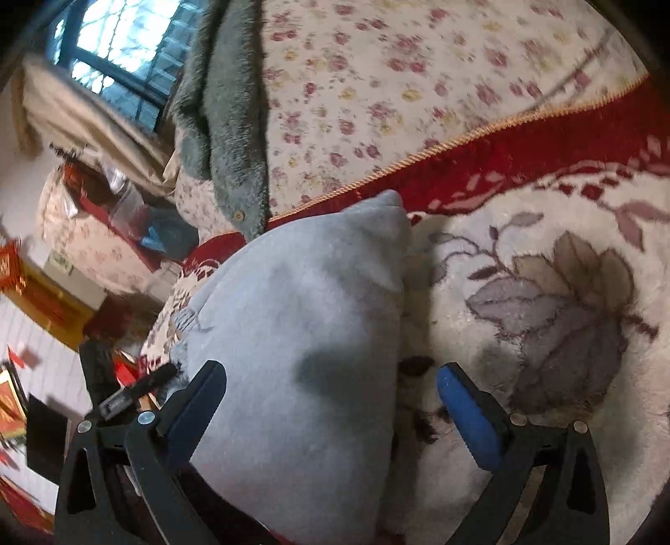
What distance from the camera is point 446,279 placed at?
0.657 ft

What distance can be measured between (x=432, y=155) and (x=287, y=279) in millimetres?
269

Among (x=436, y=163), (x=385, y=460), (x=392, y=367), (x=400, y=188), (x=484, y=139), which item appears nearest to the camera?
(x=385, y=460)

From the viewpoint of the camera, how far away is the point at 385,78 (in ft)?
0.88

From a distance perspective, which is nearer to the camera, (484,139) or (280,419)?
(280,419)

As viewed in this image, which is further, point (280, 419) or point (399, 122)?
point (399, 122)

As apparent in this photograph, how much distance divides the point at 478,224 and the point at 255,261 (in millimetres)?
201

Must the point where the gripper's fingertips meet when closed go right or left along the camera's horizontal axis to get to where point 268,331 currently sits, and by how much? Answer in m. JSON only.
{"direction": "left", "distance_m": 0.041}

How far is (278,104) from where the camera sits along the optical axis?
397mm

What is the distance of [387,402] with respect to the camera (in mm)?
141

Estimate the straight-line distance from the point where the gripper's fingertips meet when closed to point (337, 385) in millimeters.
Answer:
17

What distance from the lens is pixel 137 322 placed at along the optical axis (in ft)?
3.96

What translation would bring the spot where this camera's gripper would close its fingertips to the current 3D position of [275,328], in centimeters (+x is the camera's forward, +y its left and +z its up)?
(2.9, 3.6, 1.2)

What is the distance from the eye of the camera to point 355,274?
166 mm

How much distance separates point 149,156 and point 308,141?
0.83 m

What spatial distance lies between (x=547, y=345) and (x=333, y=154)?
397mm

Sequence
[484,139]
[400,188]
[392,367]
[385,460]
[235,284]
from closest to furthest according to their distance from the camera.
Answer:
[385,460] → [392,367] → [235,284] → [484,139] → [400,188]

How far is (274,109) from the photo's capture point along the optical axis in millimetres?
408

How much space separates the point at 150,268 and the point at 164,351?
59.9cm

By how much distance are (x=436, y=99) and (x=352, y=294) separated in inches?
11.59

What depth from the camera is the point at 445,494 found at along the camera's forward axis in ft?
0.33

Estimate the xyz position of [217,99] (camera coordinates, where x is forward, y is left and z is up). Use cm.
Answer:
(39.5, 24.1, 40.2)

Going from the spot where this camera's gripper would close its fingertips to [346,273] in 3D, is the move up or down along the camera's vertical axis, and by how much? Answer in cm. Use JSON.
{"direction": "up", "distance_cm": 4.6}

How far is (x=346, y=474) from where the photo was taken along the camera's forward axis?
0.11 m

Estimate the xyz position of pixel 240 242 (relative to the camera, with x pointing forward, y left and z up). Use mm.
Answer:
(627, 233, 118)

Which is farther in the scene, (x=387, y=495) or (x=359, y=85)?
(x=359, y=85)

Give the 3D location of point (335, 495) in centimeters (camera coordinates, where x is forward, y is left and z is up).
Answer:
(10.0, -0.2, -10.5)
